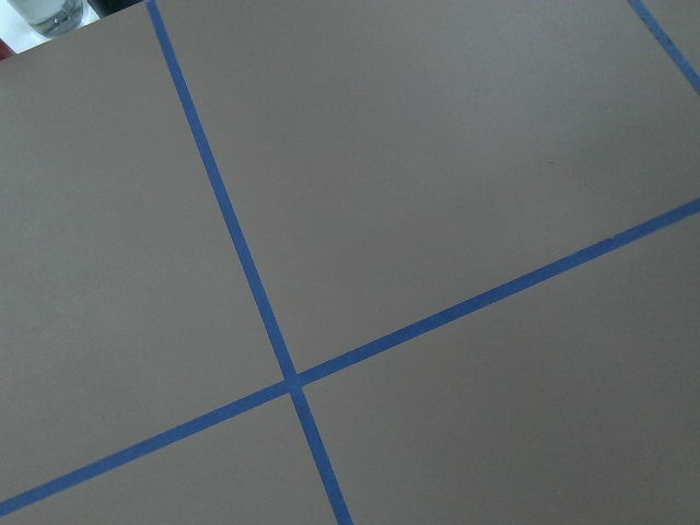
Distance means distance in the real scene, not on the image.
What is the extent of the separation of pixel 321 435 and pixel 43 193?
31.8 centimetres

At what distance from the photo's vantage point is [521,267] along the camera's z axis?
0.389 m

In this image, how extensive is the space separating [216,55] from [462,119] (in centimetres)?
23.2

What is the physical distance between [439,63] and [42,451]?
1.467 ft

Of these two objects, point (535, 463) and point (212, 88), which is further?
point (212, 88)

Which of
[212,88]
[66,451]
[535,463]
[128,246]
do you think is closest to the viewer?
[535,463]

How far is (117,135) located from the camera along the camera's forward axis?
1.485 ft

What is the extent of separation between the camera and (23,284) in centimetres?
42.0

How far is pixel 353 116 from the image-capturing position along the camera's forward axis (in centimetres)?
43.8

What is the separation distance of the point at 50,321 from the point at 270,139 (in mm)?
233

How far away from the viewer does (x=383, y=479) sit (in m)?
0.356

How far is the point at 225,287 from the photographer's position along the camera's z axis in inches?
15.93

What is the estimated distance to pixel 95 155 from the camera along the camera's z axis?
1.472ft

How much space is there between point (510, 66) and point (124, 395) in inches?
16.34

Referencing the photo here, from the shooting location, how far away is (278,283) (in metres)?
0.402

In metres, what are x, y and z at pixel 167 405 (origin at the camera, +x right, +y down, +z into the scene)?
(-0.137, 0.105, 0.383)

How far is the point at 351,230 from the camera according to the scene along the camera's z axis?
0.409 m

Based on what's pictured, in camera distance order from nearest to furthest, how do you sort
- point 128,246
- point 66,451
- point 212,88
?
point 66,451, point 128,246, point 212,88

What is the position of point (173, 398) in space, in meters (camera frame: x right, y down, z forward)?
(-0.134, 0.100, 0.384)

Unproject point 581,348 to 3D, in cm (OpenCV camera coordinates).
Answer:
(16.7, 6.0, 36.8)

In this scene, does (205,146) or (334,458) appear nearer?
(334,458)

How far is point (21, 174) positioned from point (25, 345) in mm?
154

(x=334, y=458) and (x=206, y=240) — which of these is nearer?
(x=334, y=458)
